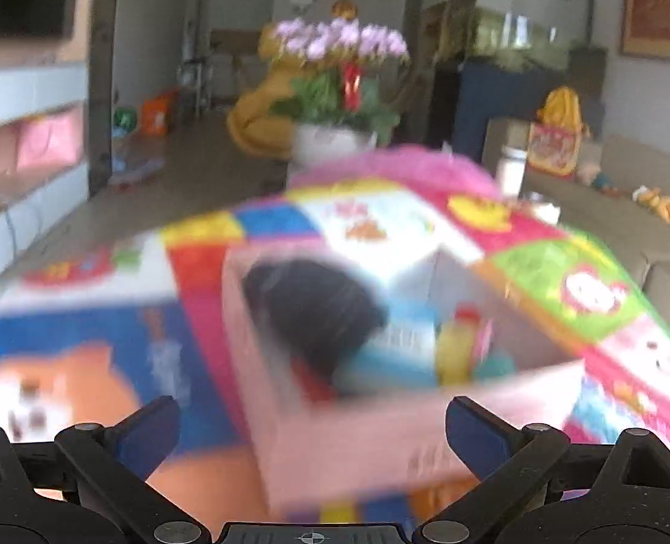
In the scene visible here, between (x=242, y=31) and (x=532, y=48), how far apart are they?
396.3 centimetres

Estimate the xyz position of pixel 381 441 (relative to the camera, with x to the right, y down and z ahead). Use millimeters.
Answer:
(24, 84, 214)

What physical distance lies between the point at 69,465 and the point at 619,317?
60.2 cm

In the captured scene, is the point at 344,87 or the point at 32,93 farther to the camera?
the point at 32,93

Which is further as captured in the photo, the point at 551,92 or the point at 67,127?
the point at 551,92

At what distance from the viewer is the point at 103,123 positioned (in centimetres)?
229.0

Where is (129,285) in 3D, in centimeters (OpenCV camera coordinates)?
(-19.5, 1.1, 40.1)

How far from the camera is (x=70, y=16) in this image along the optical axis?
1.768m

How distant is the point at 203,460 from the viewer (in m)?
0.241

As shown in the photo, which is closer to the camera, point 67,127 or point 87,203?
point 67,127

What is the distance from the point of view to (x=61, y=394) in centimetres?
26.5

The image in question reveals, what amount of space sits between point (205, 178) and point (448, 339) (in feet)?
8.588

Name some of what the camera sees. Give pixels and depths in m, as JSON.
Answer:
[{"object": "pink open box", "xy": [370, 430], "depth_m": 0.208}, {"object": "colourful play mat", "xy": [78, 326], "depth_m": 0.333}]

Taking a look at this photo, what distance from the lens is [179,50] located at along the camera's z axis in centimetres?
482.3

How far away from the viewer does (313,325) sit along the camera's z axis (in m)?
0.287

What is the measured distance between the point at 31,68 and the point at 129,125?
1232 millimetres

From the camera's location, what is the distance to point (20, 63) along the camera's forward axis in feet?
4.902

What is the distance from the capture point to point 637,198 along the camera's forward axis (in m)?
1.651
